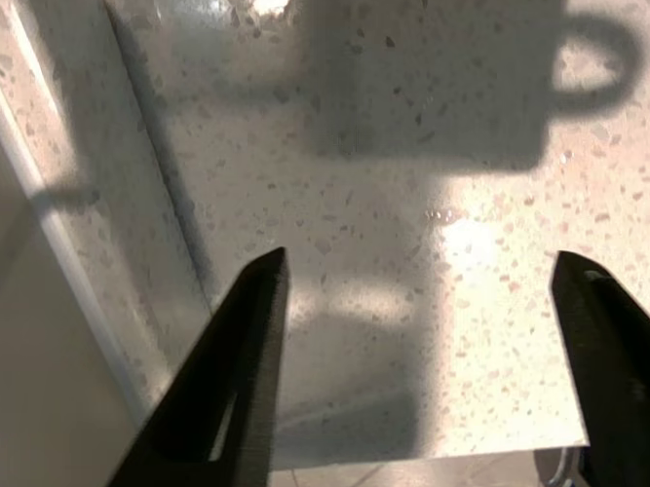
Between point [535, 337] and point [315, 76], the one more in the foreground is point [315, 76].
Of the two, point [536, 315] and point [390, 2], the one nearest the camera is point [390, 2].
A string stretched from point [390, 2] to point [239, 178] would measure 74 millimeters.
Relative to the camera, point [183, 218] sits at a depth of 224 millimeters.
The estimated depth of point [239, 178] from the camera is 218 millimeters.
Point [310, 177] and point [535, 337] sit about 103 millimeters from each other.
